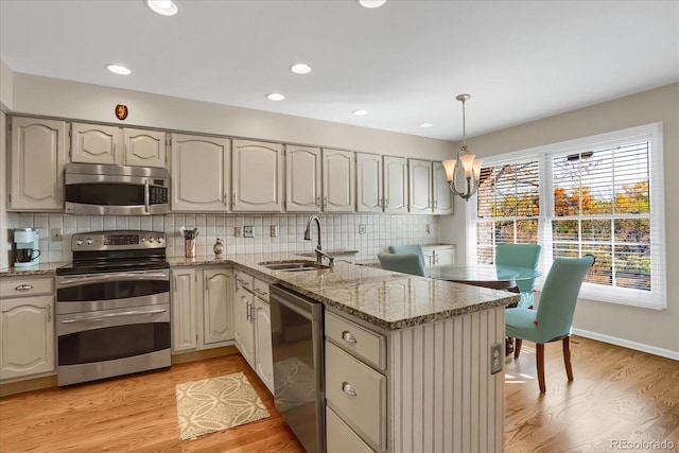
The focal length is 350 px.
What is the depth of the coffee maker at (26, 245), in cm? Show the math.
Opposite edges: (26, 228), (26, 267)
Physical size ≈ 30.9 cm
Apparent size = 267 − 228 = 39 px
Distance from the camera = focal length × physical size / apparent size = 350 × 30.9 / 39 = 277.3 cm
